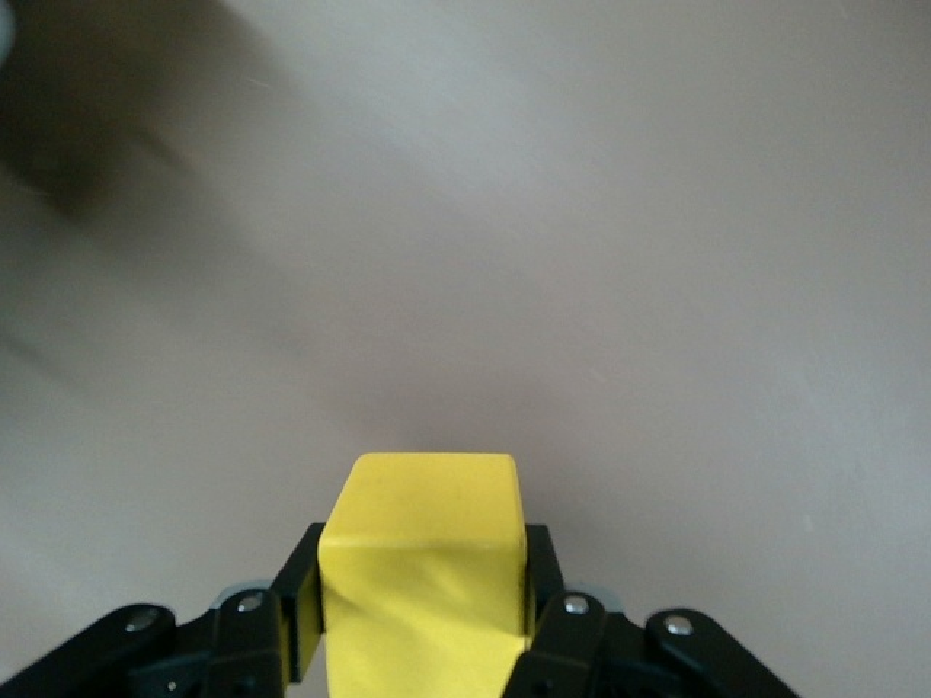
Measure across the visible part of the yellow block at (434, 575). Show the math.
Actual span: about 4.7 cm
Edge pixels: (322, 575), (524, 575)
Span in pixels = 524 - 322 = 202 px
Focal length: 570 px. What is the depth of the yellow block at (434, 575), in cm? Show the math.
Depth = focal length * actual span / span in pixels = 570 * 4.7 / 202 = 13.3 cm
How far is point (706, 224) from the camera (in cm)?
34.3
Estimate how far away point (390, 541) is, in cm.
13.0
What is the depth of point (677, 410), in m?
0.36
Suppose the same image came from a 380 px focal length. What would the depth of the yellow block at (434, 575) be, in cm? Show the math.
Depth = focal length * actual span / span in pixels = 380 * 4.7 / 202 = 8.8 cm
